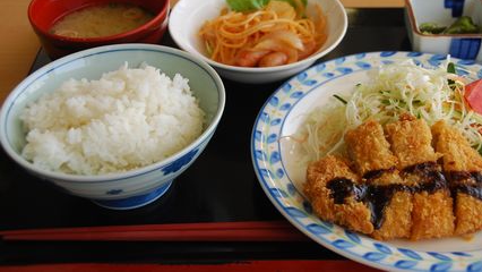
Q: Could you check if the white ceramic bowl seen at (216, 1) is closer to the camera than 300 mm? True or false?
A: false
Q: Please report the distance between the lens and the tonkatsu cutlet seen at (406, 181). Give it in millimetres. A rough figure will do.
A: 508 mm
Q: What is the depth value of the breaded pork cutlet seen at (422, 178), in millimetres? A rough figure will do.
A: 508 mm
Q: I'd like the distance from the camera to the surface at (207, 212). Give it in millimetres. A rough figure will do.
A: 529 mm
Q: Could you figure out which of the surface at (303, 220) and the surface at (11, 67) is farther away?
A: the surface at (11, 67)
